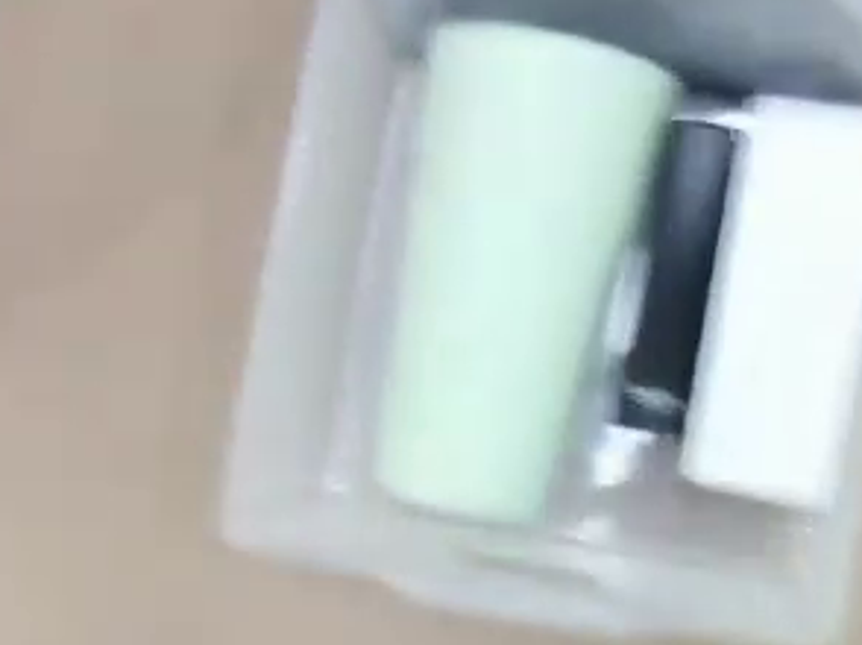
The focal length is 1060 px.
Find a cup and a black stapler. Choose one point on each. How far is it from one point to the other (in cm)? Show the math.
Cup: at (505, 271), depth: about 34.7 cm
Black stapler: at (684, 271), depth: about 35.5 cm
Difference across the image: about 6.0 cm
Depth difference = 35.5 - 34.7 = 0.8 cm
Straight-line distance = sqrt(difference across the image^2 + depth difference^2) = sqrt(6.0^2 + 0.8^2) = 6.1 cm
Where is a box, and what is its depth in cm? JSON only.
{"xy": [796, 303], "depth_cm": 33.6}
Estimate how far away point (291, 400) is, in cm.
37.7
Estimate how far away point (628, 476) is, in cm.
41.8
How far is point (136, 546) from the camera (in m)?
0.44
